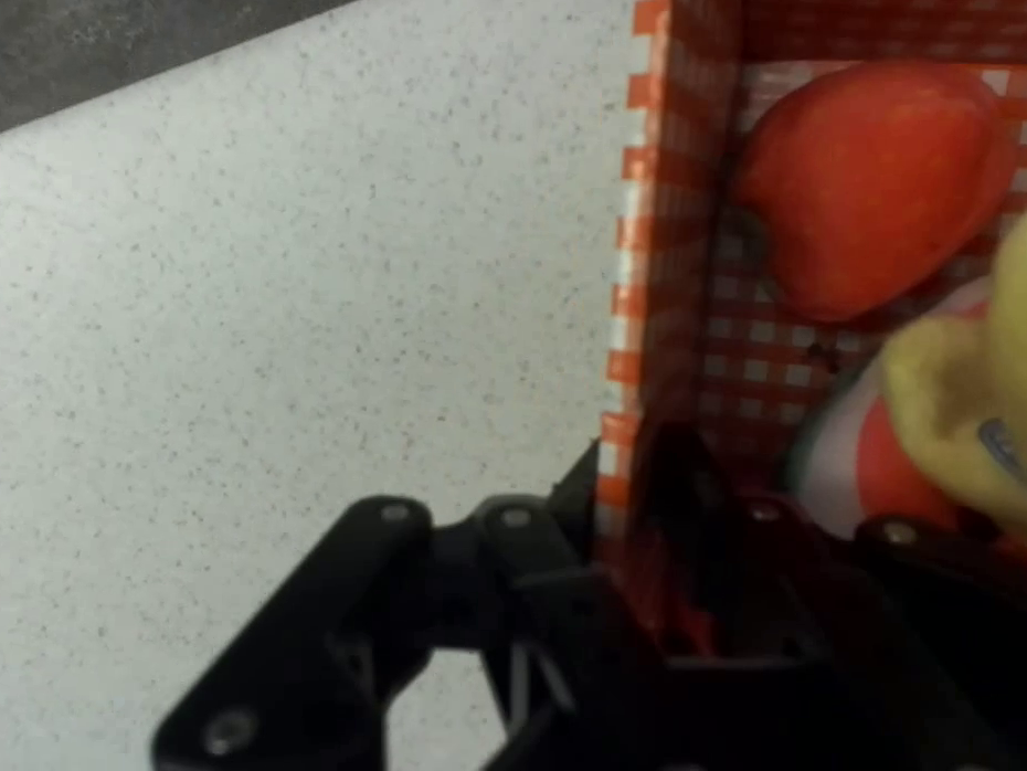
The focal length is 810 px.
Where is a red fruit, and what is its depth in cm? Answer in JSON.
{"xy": [878, 156], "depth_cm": 16.5}
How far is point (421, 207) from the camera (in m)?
0.235
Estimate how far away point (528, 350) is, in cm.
23.7
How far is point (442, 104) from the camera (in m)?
0.228
